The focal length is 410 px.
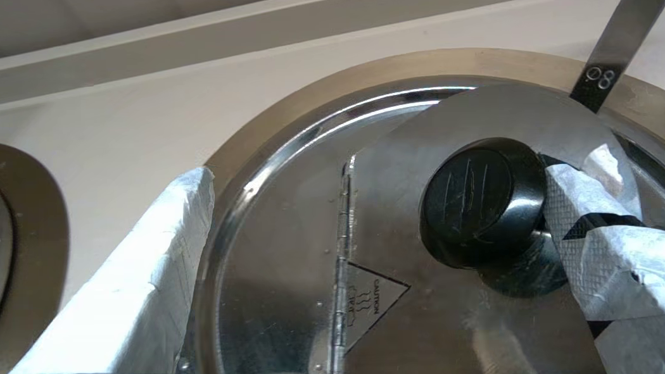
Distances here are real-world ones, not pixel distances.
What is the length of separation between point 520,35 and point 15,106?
0.371m

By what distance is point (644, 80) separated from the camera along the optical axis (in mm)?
212

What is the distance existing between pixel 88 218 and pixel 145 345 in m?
0.201

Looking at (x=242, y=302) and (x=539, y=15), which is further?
(x=539, y=15)

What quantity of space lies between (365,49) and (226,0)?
0.354ft

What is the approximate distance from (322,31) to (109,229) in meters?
0.188

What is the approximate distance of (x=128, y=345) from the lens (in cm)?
6.9

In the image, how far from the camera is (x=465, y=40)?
0.260 metres

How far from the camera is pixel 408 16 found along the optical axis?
278 millimetres

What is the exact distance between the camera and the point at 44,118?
0.302 m

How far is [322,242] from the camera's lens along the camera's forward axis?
0.642 ft

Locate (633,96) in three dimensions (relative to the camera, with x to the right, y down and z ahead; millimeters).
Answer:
(156, -47, 207)

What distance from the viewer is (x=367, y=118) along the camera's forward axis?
0.233 m

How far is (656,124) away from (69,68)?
373mm

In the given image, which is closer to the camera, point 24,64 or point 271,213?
point 271,213

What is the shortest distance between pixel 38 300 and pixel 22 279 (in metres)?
0.020

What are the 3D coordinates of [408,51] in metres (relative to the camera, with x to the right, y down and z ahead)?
(0.050, -0.088, 0.266)

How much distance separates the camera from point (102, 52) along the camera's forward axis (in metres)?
0.294

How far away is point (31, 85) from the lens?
314mm

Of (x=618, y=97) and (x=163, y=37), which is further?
(x=163, y=37)

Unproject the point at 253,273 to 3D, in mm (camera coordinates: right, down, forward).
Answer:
(-38, 41, 195)
